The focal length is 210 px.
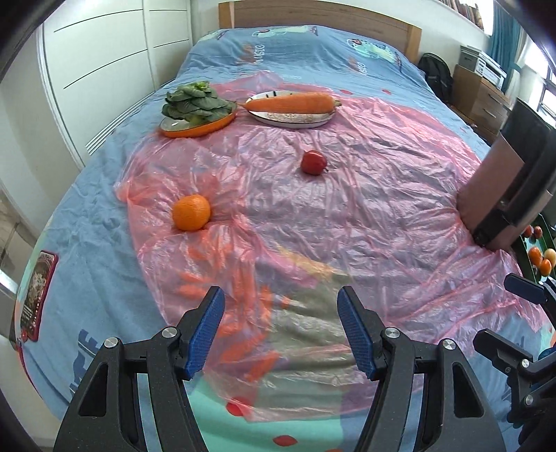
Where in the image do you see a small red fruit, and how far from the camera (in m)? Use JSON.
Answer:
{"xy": [313, 162], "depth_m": 0.269}

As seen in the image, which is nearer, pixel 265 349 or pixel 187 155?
pixel 265 349

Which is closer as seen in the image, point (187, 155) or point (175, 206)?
point (175, 206)

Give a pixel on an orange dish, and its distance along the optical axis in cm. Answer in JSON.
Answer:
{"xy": [198, 129], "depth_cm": 33.7}

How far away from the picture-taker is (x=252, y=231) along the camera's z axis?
0.223m

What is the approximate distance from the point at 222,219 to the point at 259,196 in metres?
0.051

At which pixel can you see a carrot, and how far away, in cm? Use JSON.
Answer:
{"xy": [292, 102], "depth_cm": 36.0}

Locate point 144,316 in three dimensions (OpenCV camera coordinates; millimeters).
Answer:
(-133, 80, 169)

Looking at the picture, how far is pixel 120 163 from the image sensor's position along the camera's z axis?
30.4cm

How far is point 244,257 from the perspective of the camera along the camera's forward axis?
206mm

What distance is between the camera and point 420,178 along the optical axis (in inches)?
10.93

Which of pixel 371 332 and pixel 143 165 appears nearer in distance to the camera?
pixel 371 332

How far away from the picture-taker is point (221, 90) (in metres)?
0.441

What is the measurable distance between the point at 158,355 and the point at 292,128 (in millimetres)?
385

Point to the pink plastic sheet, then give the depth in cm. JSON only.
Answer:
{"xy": [348, 215], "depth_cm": 23.9}

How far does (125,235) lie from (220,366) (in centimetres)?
19.3

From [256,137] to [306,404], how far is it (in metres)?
0.356

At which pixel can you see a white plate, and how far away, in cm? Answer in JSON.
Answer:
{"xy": [292, 119], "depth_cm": 36.4}

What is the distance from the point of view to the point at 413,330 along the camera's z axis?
16.1cm

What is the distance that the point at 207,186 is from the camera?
256mm

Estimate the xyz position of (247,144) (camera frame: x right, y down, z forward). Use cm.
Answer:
(-4.9, -14.1, 30.8)

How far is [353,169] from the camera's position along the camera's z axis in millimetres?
282
